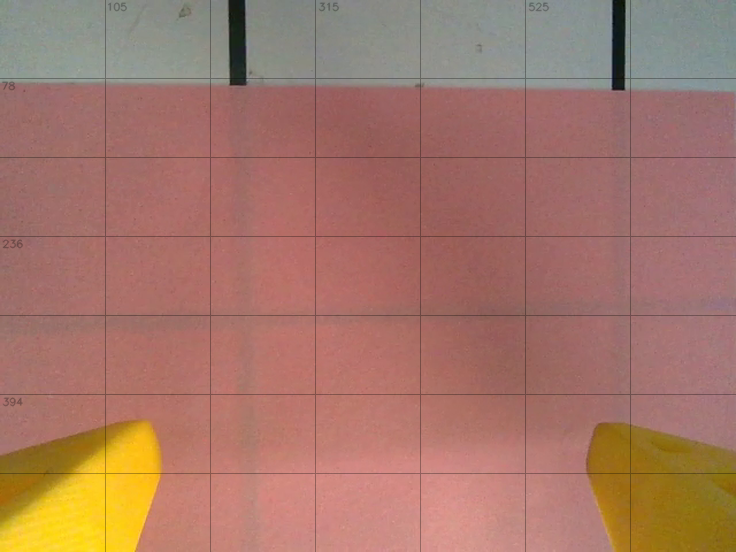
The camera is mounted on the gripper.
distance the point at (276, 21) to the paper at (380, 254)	6.1 centimeters
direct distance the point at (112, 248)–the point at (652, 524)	12.1 centimeters
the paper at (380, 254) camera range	11.4 centimeters
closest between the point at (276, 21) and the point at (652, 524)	the point at (652, 524)
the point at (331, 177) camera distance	11.2 centimeters
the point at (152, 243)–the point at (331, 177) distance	4.5 centimeters
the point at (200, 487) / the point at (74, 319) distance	5.0 centimeters
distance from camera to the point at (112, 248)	10.5 centimeters
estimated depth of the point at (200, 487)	11.0 centimeters
